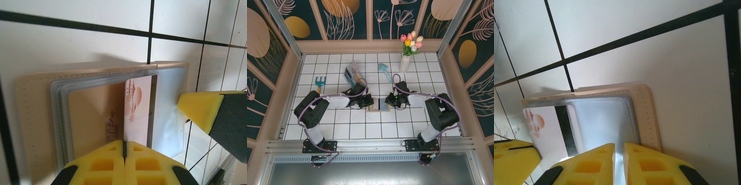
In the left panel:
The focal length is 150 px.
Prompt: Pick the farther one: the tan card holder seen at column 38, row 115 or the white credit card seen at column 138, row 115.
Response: The white credit card

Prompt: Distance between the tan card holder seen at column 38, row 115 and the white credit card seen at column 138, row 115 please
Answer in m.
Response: 0.065 meters

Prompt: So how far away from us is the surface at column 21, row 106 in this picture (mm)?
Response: 72 millimeters

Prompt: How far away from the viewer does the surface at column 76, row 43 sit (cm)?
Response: 8.4 centimeters

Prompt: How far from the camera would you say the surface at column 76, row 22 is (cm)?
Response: 8.1 centimeters

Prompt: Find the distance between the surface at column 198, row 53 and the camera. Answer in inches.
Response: 7.1 inches

